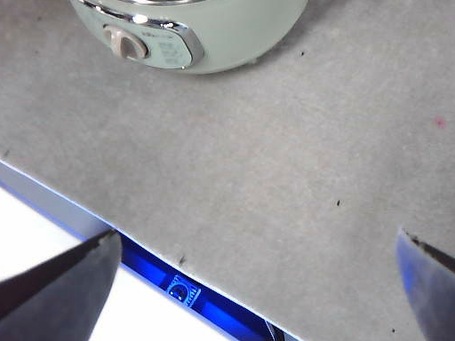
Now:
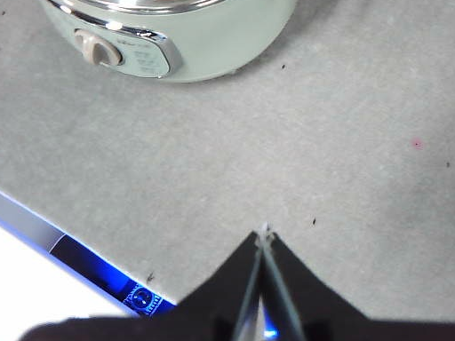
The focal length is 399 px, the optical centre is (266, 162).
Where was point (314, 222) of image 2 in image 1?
[338, 203]
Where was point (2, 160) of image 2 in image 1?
[42, 154]
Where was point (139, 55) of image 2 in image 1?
[164, 46]
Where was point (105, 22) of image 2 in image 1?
[131, 16]
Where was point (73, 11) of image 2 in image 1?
[101, 9]
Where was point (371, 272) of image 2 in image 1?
[397, 250]
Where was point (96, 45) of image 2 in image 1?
[123, 39]
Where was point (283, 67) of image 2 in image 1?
[303, 53]
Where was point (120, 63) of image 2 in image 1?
[146, 56]
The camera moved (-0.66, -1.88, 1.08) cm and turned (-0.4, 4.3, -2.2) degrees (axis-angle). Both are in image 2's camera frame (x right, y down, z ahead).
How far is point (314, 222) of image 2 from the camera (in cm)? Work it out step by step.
In image 1: (338, 203)
Lens distortion: small
Without the rotation = (338, 203) rotated by (0.4, -4.3, 2.2) degrees = (306, 202)
Disparity in y = 202 - 222 = -20 px
Pixels from centre = 202 - 162 = 40 px
Depth = (focal length * move down - pixels from centre * move ahead) / disparity = (399 * (-1.88) - 40 * 1.08) / (-20) = (-750.12 - 43.2) / (-20) = -793.32 / (-20) = 39.7 cm
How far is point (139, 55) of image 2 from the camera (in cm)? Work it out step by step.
In image 1: (164, 46)
Lens distortion: small
Without the rotation = (164, 46) rotated by (0.4, -4.3, 2.2) degrees = (136, 36)
Disparity in y = 36 - 55 = -19 px
Pixels from centre = 36 - 162 = -126 px
Depth = (focal length * move down - pixels from centre * move ahead) / disparity = (399 * (-1.88) - (-126) * 1.08) / (-19) = (-750.12 - (-136.08)) / (-19) = -614.04 / (-19) = 32.3 cm
